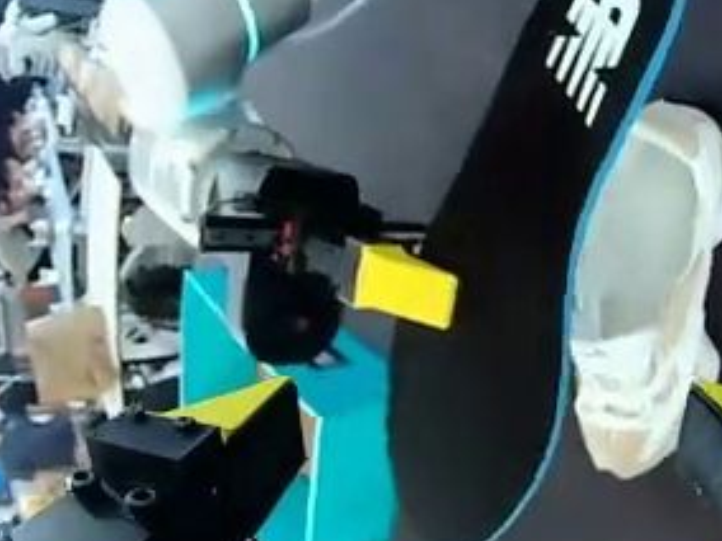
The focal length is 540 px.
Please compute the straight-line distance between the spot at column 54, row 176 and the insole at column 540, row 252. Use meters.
4.033 m
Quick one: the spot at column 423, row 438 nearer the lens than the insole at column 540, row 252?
nope
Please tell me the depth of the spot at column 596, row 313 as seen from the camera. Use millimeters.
340 mm
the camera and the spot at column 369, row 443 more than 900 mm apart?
nope
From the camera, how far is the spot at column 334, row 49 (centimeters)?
68.7 cm
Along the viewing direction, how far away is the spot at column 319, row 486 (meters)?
0.544 m
